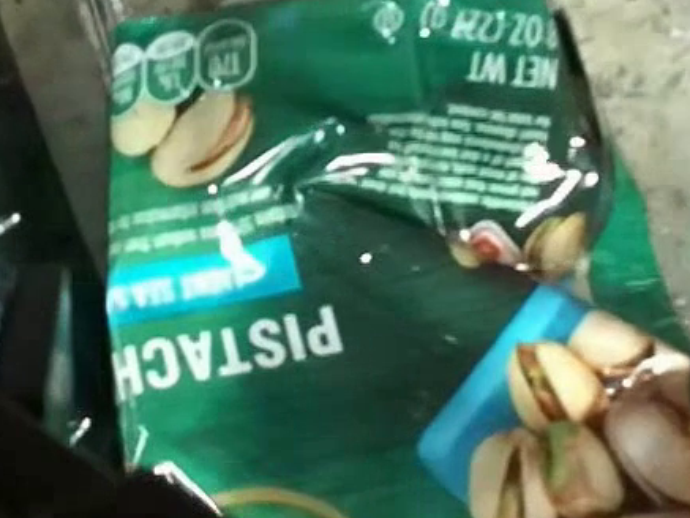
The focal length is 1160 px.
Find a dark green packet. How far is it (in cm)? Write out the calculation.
Pixel: (367, 168)
Edges: (109, 317), (652, 261)
Apparent size = √((652 − 109)² + (317 − 261)²) = 546 px
Real size ≈ 9.3 cm
Depth = focal length × real size / apparent size = 1160 × 9.3 / 546 = 19.8 cm
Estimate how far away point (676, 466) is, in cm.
17.4
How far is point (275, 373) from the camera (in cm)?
18.8
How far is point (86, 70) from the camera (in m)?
0.266
